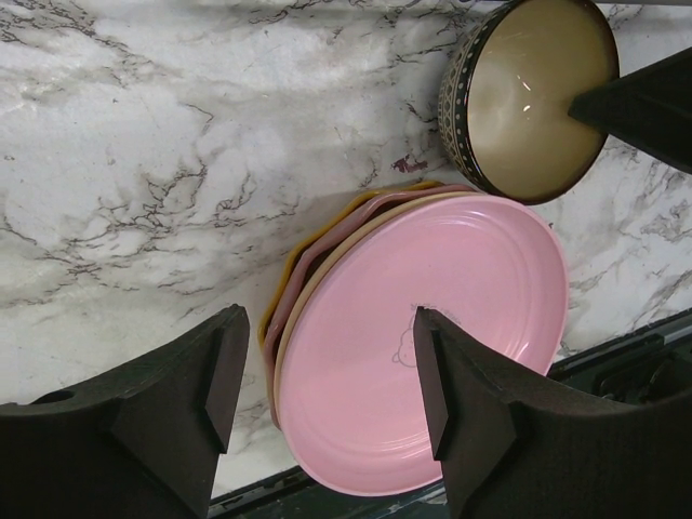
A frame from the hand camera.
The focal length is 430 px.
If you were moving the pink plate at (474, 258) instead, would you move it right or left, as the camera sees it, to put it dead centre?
Left

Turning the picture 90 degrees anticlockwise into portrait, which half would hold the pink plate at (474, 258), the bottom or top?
Top

